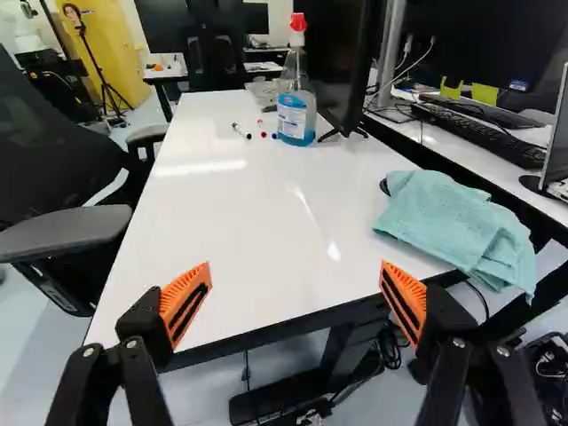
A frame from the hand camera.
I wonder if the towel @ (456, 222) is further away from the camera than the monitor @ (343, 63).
no
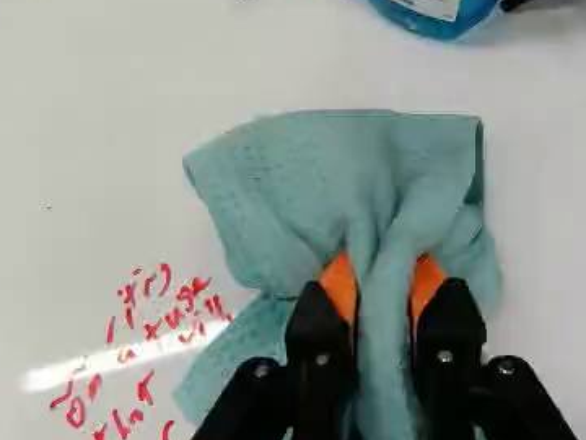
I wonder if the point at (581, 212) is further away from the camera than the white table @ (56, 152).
no
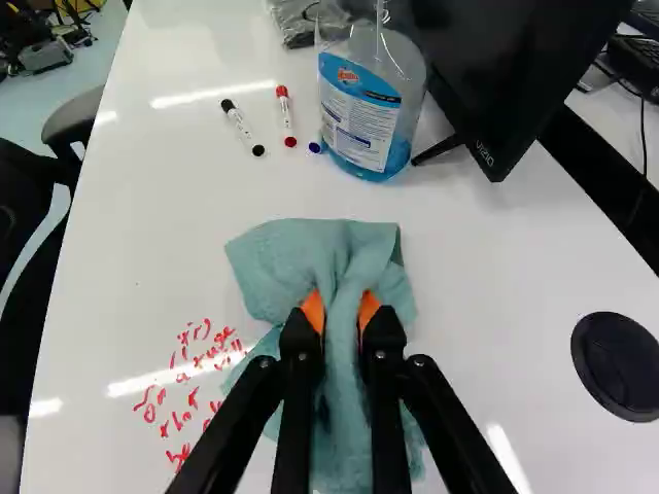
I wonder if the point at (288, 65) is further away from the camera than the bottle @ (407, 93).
yes
